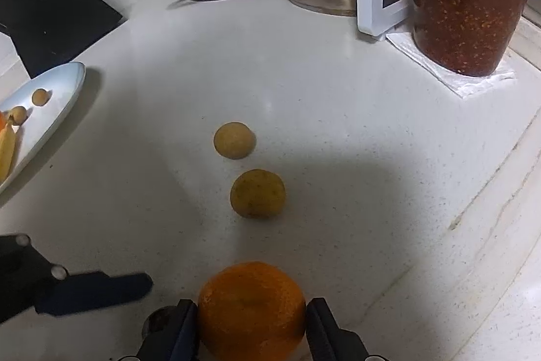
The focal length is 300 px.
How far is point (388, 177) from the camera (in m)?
0.16
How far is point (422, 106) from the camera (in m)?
0.18
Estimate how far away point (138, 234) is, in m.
0.18
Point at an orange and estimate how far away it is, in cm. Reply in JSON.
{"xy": [252, 316], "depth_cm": 10.5}
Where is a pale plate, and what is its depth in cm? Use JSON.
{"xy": [66, 86], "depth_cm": 28.2}
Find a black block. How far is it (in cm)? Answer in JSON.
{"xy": [41, 12], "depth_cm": 25.9}
